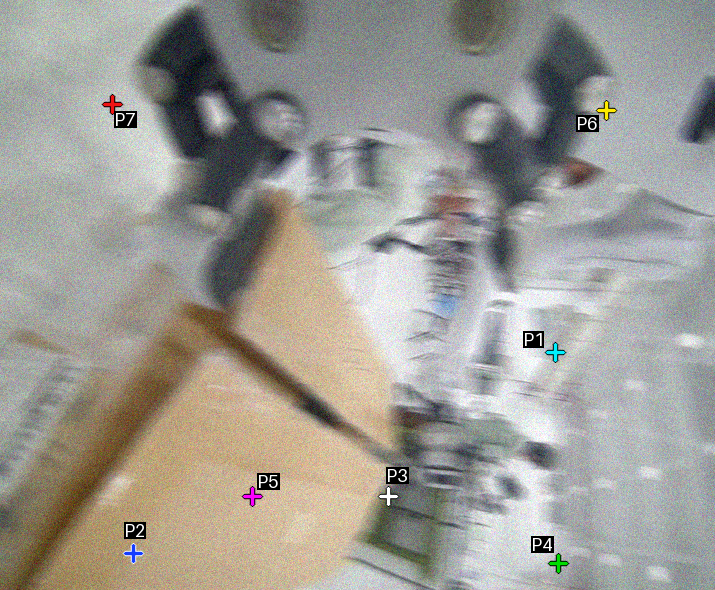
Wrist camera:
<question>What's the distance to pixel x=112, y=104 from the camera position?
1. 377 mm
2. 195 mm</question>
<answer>2</answer>
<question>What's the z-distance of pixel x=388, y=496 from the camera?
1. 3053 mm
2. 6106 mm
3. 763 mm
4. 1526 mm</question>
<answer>4</answer>
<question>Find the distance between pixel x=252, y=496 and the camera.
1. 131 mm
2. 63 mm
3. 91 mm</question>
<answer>1</answer>
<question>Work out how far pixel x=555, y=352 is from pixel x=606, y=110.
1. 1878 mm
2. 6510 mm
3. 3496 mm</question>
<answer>2</answer>
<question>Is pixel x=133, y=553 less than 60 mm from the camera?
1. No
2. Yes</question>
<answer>1</answer>
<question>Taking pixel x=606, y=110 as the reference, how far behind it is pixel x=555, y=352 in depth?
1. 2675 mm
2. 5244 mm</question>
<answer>2</answer>
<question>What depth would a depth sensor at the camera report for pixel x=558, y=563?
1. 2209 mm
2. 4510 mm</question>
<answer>2</answer>
